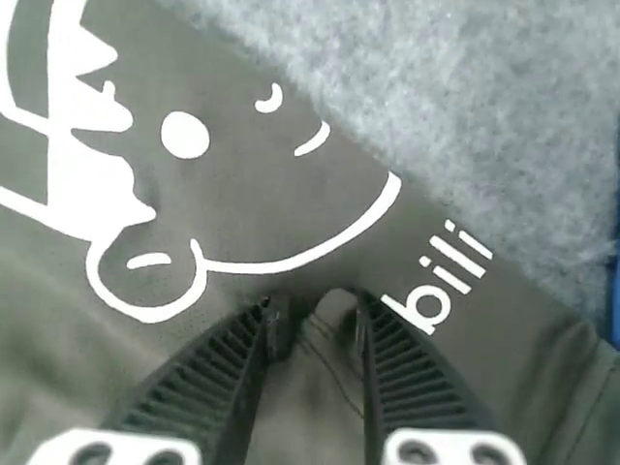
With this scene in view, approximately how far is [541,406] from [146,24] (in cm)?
14.9

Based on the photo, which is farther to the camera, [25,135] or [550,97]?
[550,97]

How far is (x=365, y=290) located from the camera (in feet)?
0.400

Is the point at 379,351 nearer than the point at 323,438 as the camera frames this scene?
Yes

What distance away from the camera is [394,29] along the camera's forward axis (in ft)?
0.392

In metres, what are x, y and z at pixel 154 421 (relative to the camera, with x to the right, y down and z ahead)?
(-0.029, 0.034, 0.079)

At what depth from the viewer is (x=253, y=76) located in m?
0.115

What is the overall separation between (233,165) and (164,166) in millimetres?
17

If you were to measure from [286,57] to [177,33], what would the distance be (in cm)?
2.8

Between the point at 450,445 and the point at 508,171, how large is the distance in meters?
0.086

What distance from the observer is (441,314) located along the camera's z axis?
0.124 meters

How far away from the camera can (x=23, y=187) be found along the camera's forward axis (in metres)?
0.109

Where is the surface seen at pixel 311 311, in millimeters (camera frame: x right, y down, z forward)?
(-2, 22, 123)

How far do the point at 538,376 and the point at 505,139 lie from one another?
7.0 centimetres

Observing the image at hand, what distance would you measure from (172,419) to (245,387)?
18mm

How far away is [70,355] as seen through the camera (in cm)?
11.8

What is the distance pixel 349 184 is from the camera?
11.8 cm

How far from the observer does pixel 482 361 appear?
0.413 feet

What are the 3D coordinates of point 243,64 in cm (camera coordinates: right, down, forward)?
(-2.0, -4.4, 11.5)

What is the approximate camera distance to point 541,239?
135mm
